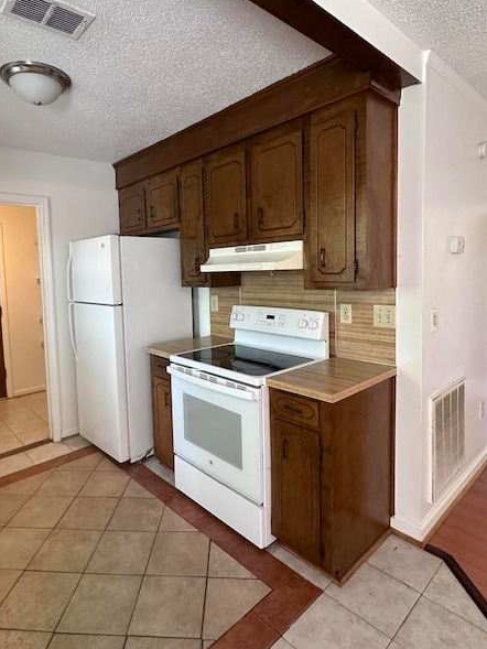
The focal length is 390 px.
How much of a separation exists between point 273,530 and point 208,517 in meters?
0.45

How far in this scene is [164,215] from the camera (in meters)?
2.93

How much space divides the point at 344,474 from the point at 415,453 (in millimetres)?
540

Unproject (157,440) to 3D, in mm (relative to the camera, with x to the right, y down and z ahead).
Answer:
(-647, 834, 2882)

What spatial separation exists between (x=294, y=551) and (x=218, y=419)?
0.72m

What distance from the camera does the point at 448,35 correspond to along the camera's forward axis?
5.76ft

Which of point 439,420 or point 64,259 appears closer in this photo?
point 439,420

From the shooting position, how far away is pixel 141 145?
2908mm

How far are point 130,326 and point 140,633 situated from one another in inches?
68.0

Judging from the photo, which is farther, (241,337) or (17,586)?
(241,337)

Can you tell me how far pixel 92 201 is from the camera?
3281mm

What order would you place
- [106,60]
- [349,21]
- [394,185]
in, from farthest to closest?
1. [394,185]
2. [106,60]
3. [349,21]

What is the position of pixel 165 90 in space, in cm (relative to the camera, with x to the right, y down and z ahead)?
(-43, -127, 202)

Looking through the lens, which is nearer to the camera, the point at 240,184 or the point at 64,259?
the point at 240,184

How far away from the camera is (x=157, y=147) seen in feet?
9.44

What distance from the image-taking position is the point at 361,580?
197 centimetres

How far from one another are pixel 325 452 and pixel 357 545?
22.9 inches

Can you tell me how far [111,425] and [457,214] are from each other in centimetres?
263

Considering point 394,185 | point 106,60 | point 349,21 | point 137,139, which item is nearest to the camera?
point 349,21

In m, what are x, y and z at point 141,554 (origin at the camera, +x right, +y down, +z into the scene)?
(-0.53, 1.17, 2.05)

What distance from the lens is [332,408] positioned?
5.74 feet

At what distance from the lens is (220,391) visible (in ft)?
6.93

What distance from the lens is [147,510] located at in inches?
94.4
